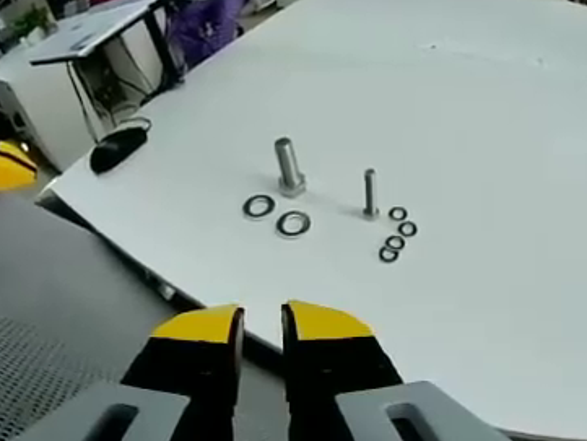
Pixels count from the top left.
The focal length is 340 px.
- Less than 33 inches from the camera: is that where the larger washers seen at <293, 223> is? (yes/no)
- Yes
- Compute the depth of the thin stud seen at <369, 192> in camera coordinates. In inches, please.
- 12.7 inches
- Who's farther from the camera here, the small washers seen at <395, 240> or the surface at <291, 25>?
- The surface at <291, 25>
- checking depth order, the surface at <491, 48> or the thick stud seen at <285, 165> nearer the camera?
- The thick stud seen at <285, 165>
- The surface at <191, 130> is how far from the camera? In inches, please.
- 20.5 inches
